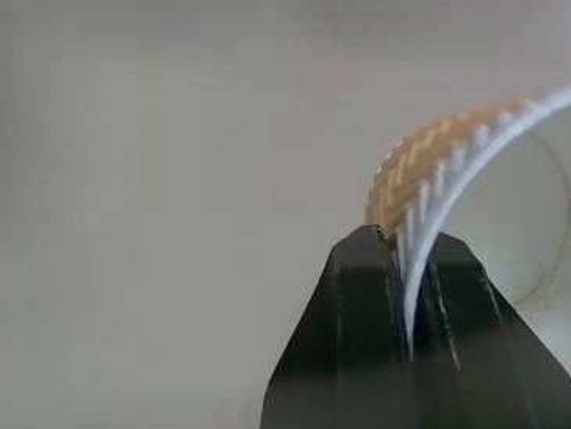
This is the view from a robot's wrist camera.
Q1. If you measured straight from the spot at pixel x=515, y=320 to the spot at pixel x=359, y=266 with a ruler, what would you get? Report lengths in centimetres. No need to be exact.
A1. 2 cm

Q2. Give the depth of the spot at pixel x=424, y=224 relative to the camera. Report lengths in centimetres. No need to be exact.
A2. 7 cm

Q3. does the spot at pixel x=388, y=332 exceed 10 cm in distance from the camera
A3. No

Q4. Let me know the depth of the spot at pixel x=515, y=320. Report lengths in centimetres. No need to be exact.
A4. 7 cm

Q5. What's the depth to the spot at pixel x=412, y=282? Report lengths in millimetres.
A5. 72 mm

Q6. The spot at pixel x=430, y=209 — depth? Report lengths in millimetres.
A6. 74 mm

